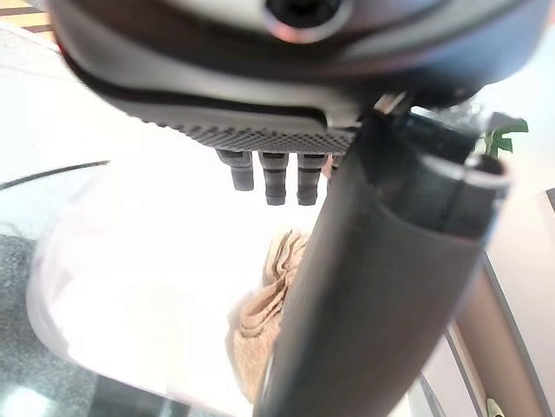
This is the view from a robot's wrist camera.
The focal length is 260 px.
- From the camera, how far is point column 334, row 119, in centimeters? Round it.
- 6 cm
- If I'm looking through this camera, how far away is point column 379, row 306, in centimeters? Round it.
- 7 cm
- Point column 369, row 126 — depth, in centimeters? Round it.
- 6 cm
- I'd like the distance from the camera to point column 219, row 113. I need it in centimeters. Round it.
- 6 cm
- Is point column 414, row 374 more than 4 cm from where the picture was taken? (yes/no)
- Yes
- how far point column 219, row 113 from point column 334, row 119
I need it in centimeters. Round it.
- 3 cm
